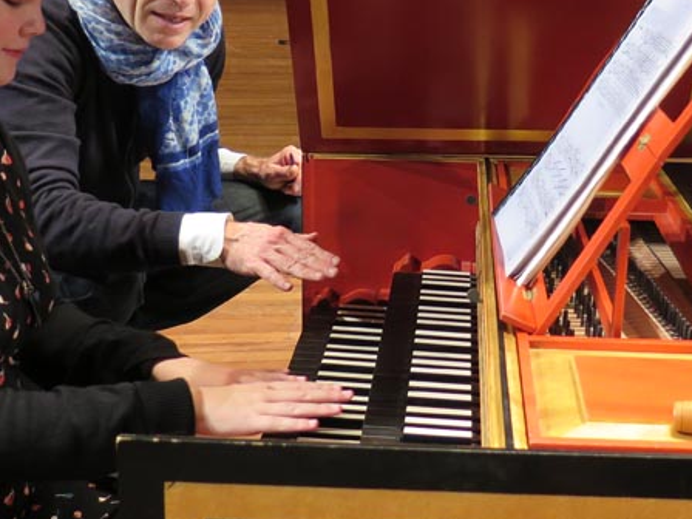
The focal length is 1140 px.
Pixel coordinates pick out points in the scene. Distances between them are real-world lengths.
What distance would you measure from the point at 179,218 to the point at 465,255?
0.69 metres

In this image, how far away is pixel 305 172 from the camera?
2447mm

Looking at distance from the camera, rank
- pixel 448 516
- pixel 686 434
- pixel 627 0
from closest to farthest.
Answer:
1. pixel 448 516
2. pixel 686 434
3. pixel 627 0

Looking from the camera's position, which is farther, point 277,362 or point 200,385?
point 277,362

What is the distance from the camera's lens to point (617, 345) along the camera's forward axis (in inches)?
57.8

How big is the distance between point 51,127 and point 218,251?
405 millimetres

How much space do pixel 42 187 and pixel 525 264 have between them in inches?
38.0

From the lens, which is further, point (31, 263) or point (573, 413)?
point (31, 263)

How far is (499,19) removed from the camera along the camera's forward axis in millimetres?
2225

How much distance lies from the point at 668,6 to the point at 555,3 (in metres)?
0.60

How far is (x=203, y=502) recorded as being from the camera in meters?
0.98

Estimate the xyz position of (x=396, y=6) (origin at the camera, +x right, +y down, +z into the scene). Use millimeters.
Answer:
(98, -493, 2212)

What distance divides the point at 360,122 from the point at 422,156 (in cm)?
15

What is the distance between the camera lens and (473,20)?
7.31 feet

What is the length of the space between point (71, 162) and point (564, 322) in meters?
0.95

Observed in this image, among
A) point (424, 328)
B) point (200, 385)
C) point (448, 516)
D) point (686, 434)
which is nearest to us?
point (448, 516)

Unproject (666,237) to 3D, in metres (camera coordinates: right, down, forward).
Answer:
(0.57, -0.04, 2.01)

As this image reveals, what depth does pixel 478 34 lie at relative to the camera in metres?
2.25

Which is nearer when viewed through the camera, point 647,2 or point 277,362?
point 647,2

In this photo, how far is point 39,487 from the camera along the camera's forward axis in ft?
5.19

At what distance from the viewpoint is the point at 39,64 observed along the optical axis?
2.15 metres

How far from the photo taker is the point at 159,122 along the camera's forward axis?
241 centimetres

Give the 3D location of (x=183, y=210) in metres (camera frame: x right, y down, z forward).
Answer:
(-0.36, -0.11, 2.57)
